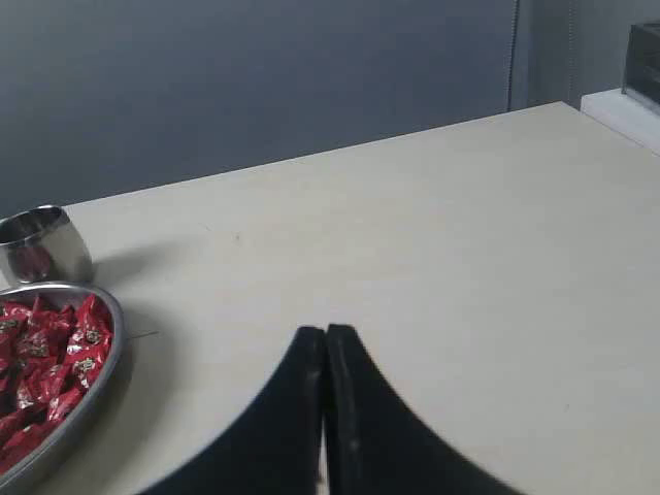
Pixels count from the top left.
Give the depth of pixel (525, 170) relative to the camera.
21.6 inches

How far do you reckon the white ledge seen at (619, 109) is from the cup seen at (43, 243)?
25.0 inches

Which of the cup seen at (43, 243) and the white ledge seen at (619, 109) is at the greater distance from the camera?
the white ledge

pixel (45, 417) vs the candies seen at (52, 361), which is further away
the candies seen at (52, 361)

If I'm looking through this camera, how far away is pixel (386, 438)?
2.8 inches

Is pixel (484, 39) or is pixel (628, 52) the farther one from the camera?
pixel (484, 39)

Pixel (572, 250) is how far from the camera?
16.8 inches

Please determine how far apart pixel (525, 170) and the candies seen at (52, 361) are.
19.0 inches

